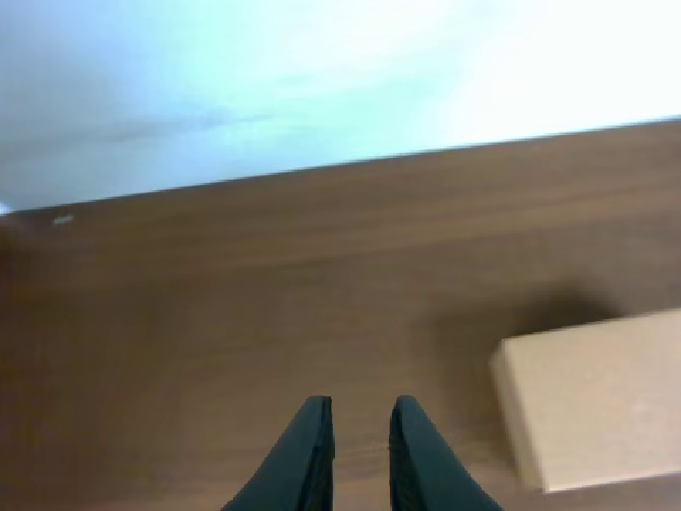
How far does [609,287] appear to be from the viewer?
548 millimetres

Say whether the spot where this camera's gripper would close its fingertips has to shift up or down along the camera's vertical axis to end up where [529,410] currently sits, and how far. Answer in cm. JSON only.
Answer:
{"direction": "down", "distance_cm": 10.9}

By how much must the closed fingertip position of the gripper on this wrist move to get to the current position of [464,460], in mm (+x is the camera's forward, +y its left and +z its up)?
(398, -131, -190)

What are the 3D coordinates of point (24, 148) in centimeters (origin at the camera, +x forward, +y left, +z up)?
(63.7, 41.9, 14.3)

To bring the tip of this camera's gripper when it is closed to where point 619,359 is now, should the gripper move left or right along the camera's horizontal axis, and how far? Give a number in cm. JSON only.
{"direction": "right", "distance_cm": 25.6}

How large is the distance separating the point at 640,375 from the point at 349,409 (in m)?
0.306

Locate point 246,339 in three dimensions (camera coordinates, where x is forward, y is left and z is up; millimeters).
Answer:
(602, 120, -109)

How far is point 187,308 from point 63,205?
0.306 m

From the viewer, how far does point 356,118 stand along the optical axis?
0.619 m

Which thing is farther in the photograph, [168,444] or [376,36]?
[168,444]

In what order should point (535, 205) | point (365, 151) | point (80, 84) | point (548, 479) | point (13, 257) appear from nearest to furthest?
point (548, 479)
point (80, 84)
point (535, 205)
point (365, 151)
point (13, 257)

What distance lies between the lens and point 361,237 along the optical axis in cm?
64.0

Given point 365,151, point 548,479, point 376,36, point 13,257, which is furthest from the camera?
point 13,257

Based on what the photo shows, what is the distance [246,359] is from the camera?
1.935 ft

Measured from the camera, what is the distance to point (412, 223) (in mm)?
636

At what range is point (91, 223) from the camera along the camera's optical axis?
0.733 meters

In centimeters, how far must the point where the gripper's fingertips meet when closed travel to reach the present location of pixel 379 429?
46.1

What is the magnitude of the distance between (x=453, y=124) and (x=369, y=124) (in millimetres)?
118

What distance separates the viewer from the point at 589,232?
584 mm

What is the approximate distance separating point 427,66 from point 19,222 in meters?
0.673

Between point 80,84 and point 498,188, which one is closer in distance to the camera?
point 80,84

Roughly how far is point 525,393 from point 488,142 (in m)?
0.395

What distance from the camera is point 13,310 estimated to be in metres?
0.685

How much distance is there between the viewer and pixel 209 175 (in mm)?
711

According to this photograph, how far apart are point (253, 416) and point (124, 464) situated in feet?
0.531

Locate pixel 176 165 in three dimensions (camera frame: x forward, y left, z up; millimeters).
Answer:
(686, 237, 131)

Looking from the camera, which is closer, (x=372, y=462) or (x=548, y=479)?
(x=548, y=479)
